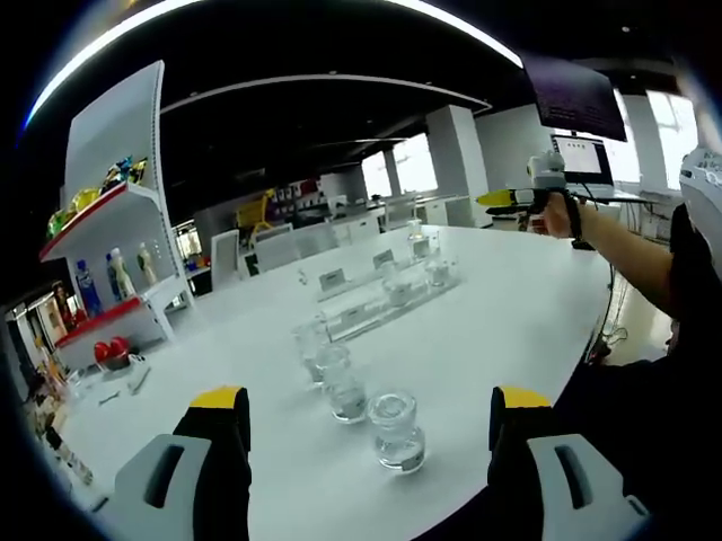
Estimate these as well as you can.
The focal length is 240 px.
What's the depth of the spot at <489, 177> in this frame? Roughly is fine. around 467cm
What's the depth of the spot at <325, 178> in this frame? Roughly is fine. around 544cm
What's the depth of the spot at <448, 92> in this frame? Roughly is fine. around 299cm
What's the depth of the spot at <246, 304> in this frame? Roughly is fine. around 73cm
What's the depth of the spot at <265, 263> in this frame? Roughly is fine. around 120cm
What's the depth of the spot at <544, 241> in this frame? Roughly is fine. around 69cm
